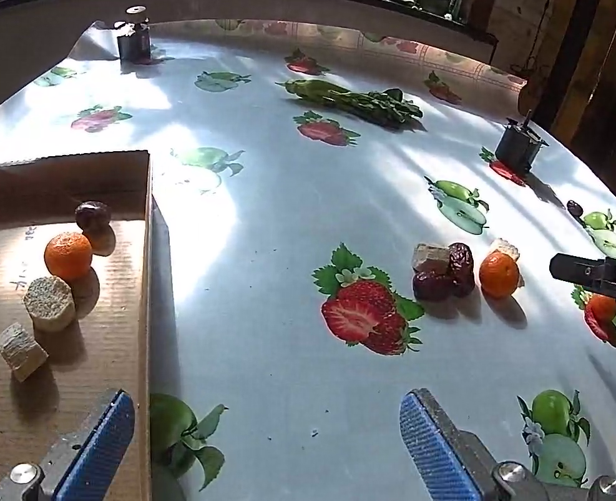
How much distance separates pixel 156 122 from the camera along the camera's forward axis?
391mm

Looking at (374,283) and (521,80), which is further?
(521,80)

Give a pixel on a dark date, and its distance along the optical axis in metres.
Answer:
[92, 215], 0.240 metres

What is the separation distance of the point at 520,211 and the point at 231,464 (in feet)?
1.349

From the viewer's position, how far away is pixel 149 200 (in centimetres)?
23.8

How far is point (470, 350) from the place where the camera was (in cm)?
24.5

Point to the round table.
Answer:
(301, 215)

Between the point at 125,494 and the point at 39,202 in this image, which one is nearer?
the point at 125,494

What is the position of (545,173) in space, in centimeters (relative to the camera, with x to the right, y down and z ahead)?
(38.5, -13.0, 52.6)

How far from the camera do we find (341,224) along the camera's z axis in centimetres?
31.2

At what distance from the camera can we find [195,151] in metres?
0.357

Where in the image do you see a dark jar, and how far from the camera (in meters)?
(134, 37), 0.527 meters

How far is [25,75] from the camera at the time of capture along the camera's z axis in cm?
105.6

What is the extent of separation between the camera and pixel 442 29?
3.937 feet

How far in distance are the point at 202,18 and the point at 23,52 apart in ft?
2.282

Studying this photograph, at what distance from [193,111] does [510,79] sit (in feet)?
2.121

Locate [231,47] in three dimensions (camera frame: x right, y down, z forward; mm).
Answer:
(-129, -377, 626)

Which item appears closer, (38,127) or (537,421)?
(537,421)

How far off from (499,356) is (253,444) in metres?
0.184

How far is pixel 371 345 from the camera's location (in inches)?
9.19
